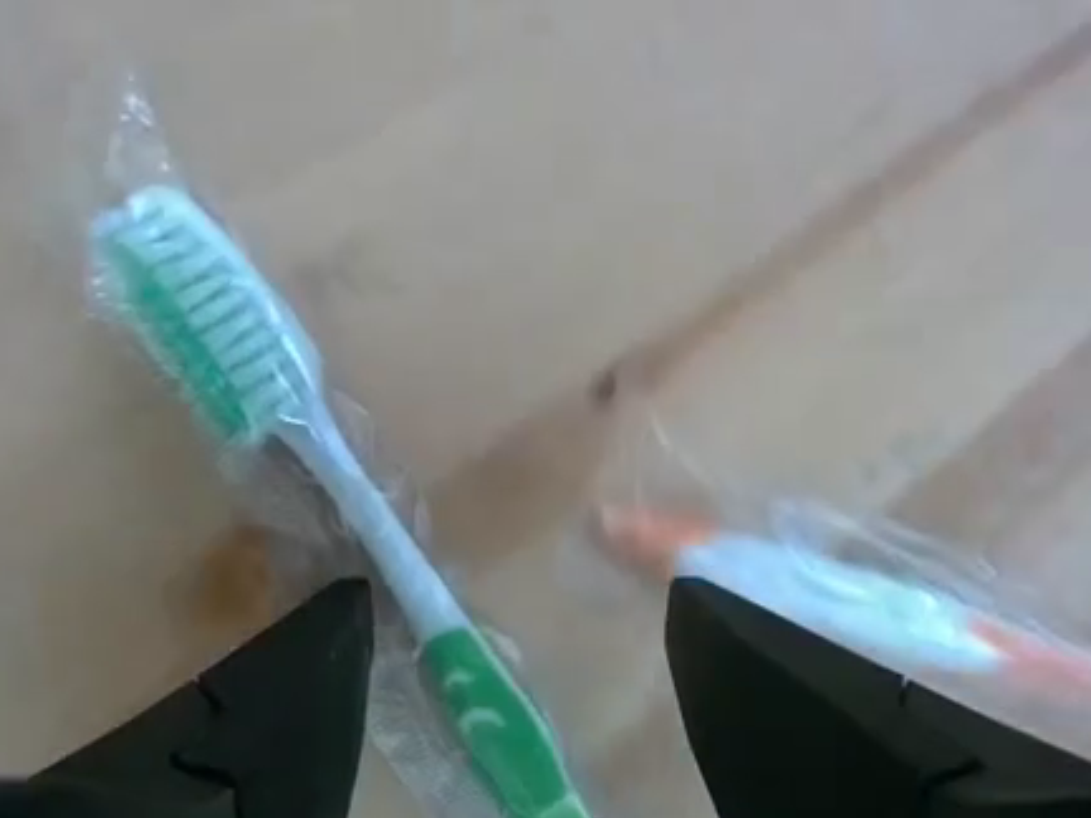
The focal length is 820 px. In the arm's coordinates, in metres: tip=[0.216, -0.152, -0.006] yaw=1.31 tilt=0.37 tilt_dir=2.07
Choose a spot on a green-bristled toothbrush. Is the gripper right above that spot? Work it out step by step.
Green-bristled toothbrush: pixel (210, 316)
Spot straight below the gripper: (503, 597)
Offset right in the picture: about -0.038 m
Offset up in the picture: about 0.038 m
Picture right, in the arm's axes = (cos(yaw), sin(yaw)) = (cos(1.31), sin(1.31)) = (0.258, 0.966)
Picture up, in the arm's axes = (-sin(yaw), cos(yaw)) = (-0.966, 0.258)
Move = offset right * picture right + offset up * picture up = -0.038 * (0.258, 0.966) + 0.038 * (-0.966, 0.258) = (-0.047, -0.027) m
Target = tip + move = (0.216, -0.152) + (-0.047, -0.027) = (0.169, -0.179) m
Distance to move = sqrt((-0.047)^2 + (-0.027)^2) = 0.054 m
Lined up (within 0.02 m)? 0.054 >= 0.02, so no
